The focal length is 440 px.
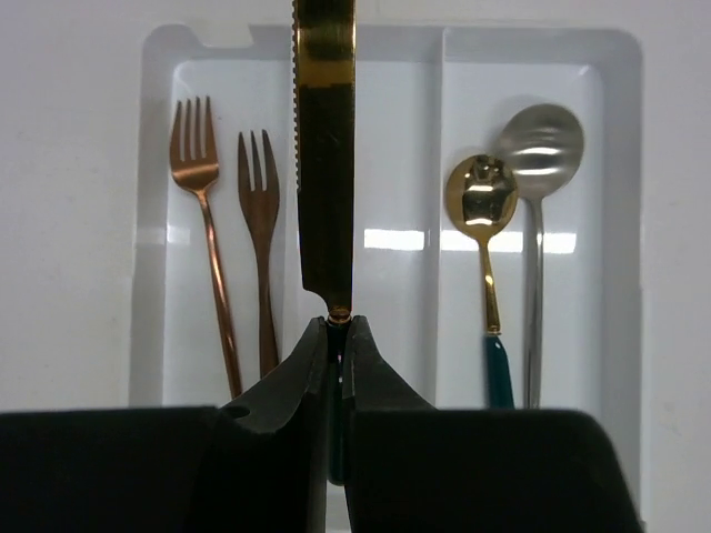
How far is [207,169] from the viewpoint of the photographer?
246 millimetres

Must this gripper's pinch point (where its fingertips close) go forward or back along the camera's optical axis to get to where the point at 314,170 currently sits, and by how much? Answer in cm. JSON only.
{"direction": "back", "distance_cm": 4.4}

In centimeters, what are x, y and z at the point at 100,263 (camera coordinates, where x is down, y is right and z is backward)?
(-0.4, -15.5, -26.3)

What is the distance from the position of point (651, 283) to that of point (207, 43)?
0.296 m

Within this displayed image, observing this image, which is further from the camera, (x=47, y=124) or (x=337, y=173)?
(x=47, y=124)

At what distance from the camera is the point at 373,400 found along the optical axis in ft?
0.258

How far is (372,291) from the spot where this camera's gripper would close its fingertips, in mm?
108

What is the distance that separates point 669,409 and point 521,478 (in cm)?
29.1

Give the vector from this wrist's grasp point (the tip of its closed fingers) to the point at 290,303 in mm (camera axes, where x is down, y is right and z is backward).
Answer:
(1, -34, -107)

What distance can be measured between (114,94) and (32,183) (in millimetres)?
74

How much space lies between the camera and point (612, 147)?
248mm

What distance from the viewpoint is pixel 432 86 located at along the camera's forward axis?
256 millimetres

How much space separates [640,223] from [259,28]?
0.231 m

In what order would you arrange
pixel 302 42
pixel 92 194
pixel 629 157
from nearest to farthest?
pixel 302 42, pixel 629 157, pixel 92 194

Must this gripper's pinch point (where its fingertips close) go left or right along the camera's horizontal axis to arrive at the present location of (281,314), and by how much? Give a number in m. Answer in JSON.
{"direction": "left", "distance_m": 0.039}

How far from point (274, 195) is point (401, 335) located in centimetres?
10.9

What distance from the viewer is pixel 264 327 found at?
0.253 m

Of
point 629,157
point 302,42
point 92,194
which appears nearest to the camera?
point 302,42

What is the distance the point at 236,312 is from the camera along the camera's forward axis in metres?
0.257

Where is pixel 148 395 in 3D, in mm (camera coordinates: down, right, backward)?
(72, -120, -250)

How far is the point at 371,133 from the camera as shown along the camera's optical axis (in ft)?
0.843

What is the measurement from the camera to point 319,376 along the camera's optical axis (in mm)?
93

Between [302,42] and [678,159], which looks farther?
[678,159]

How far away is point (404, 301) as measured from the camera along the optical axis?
25.5 centimetres

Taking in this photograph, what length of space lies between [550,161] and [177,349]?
0.778 feet

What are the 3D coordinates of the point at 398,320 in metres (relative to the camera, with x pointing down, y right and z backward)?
(0.029, 0.024, -0.255)
